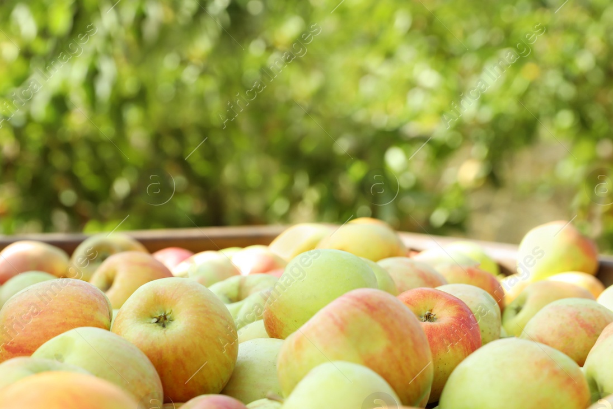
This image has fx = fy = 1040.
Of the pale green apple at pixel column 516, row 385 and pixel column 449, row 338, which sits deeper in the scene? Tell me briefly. Pixel column 449, row 338 is the more distant one.
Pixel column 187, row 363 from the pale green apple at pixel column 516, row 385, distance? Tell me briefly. Best guess: 18.2cm.
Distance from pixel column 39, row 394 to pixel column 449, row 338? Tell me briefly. approx 26.4cm
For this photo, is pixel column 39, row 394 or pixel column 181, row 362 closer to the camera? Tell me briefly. Pixel column 39, row 394 is in front.
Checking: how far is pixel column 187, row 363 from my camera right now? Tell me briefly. Somewhere near 58.7cm.
